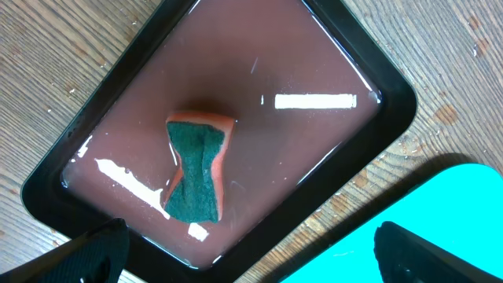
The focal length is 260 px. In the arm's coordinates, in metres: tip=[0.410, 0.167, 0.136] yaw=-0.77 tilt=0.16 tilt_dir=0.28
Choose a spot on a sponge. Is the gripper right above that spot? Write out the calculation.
Sponge: pixel (200, 130)
Where the gripper would land: (239, 132)
Gap right in the picture ≈ -0.030 m
Gap up in the picture ≈ 0.010 m
Picture right, in the arm's axes = (cos(yaw), sin(yaw)) = (cos(-0.77), sin(-0.77)) = (0.718, -0.696)
Picture up, in the arm's axes = (-sin(yaw), cos(yaw)) = (0.696, 0.718)
Move = gap right × picture right + gap up × picture up = -0.030 × (0.718, -0.696) + 0.010 × (0.696, 0.718) = (-0.015, 0.028) m
New position = tip + move = (0.410, 0.167) + (-0.015, 0.028) = (0.395, 0.195) m
Length of the move = √((-0.015)² + 0.028²) = 0.032 m
Lined up (within 0.02 m)? 0.032 ≥ 0.02, so no
